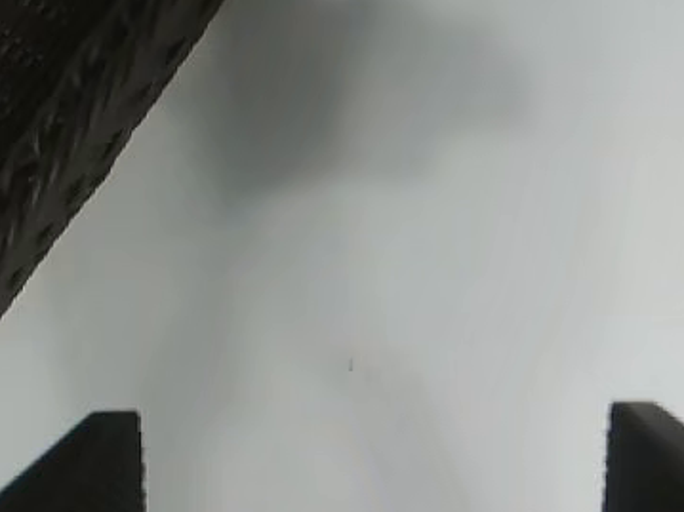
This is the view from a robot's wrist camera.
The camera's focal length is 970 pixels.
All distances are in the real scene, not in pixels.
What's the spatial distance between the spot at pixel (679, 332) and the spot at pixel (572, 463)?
roughly 53 mm

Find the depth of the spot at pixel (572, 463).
roughly 309 mm

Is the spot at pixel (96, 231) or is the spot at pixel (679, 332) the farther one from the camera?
the spot at pixel (96, 231)

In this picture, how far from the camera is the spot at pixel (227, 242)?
roughly 334 mm

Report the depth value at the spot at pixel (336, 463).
roughly 326 mm

